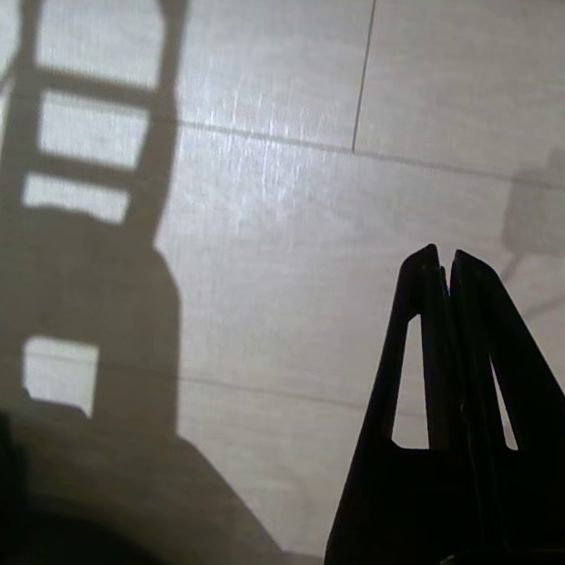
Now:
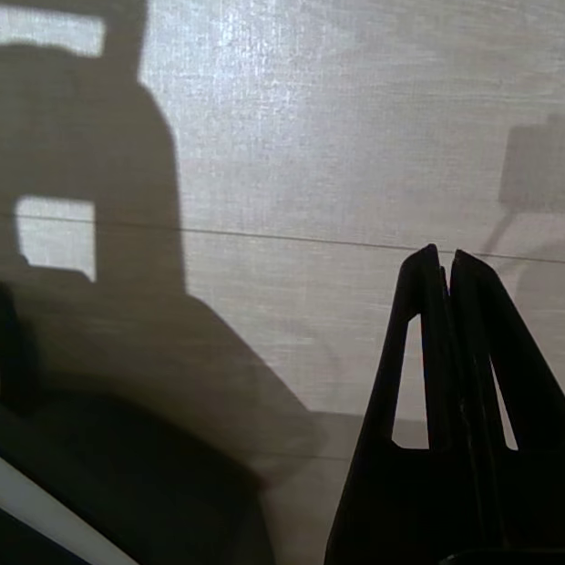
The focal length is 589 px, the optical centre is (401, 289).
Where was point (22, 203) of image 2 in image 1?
[31, 342]
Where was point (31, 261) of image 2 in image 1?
[32, 395]
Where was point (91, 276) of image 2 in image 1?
[88, 412]
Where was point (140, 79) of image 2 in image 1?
[156, 245]
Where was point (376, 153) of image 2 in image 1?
[366, 326]
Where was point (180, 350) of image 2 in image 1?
[165, 485]
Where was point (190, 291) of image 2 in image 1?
[180, 433]
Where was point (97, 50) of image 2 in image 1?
[119, 218]
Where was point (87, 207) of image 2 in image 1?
[92, 350]
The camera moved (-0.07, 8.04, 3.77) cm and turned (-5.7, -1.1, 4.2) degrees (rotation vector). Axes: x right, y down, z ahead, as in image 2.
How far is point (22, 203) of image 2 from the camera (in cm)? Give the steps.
In image 1: (31, 342)
Lens distortion: small
Without the rotation = (31, 342) rotated by (5.7, 1.1, -4.2) degrees = (51, 309)
Parallax in y = 309 - 203 = 106 px
Pixels from centre = 309 - 289 = 20 px
Depth = (focal length * move down - pixels from centre * move ahead) / parallax = (589 * 8.04 - 20 * 3.77) / 106 = (4735.56 - 75.4) / 106 = 4660.16 / 106 = 44.0 cm
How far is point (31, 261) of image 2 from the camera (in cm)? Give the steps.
In image 1: (32, 395)
Lens distortion: small
Without the rotation = (32, 395) rotated by (5.7, 1.1, -4.2) degrees = (59, 360)
Parallax in y = 360 - 261 = 99 px
Pixels from centre = 360 - 289 = 71 px
Depth = (focal length * move down - pixels from centre * move ahead) / parallax = (589 * 8.04 - 71 * 3.77) / 99 = (4735.56 - 267.67) / 99 = 4467.89 / 99 = 45.1 cm
